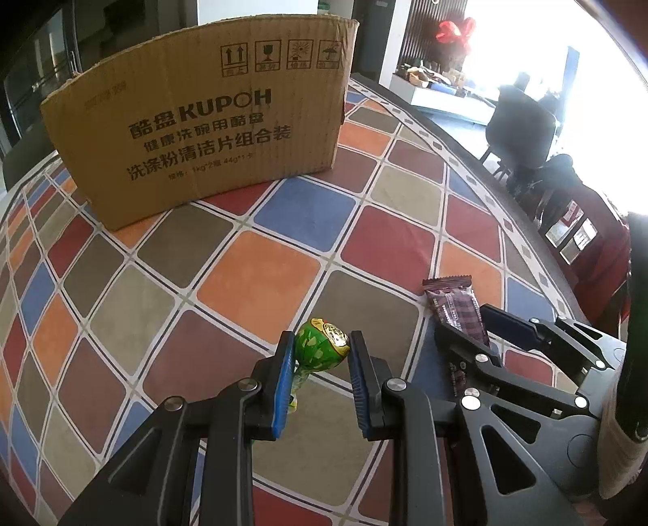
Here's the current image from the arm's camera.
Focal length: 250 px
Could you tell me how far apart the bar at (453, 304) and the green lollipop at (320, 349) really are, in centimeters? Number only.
10.9
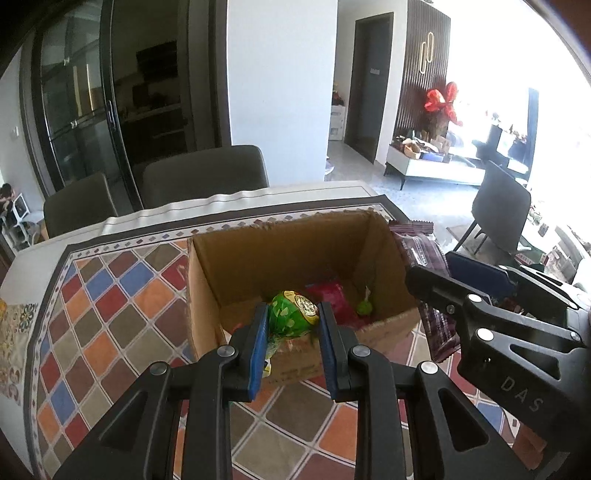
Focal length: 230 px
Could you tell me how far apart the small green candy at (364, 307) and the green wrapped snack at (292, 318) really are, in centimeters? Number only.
24.0
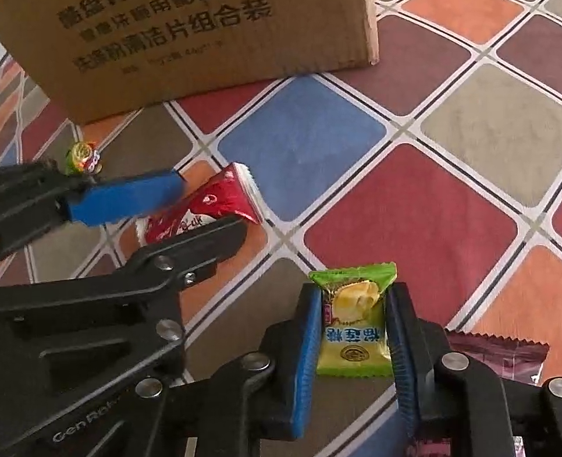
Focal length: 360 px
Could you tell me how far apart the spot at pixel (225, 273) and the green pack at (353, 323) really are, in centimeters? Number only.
6.6
